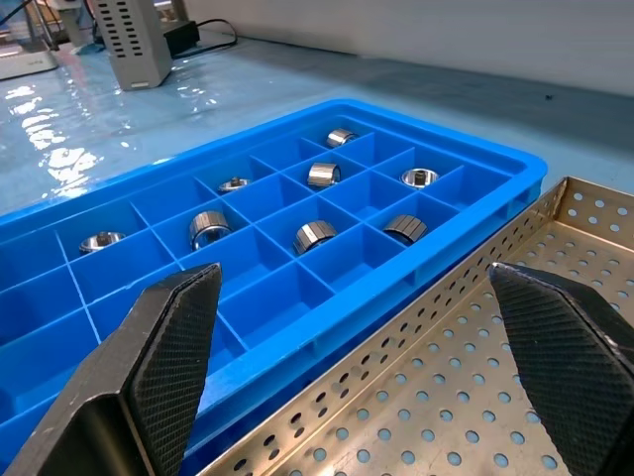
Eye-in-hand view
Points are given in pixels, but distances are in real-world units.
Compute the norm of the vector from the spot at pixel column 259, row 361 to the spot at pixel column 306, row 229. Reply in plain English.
Around 12.2 centimeters.
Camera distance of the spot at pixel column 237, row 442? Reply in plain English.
Close to 15.5 centimeters.
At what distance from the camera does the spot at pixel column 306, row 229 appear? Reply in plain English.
Roughly 26.4 centimeters from the viewpoint.
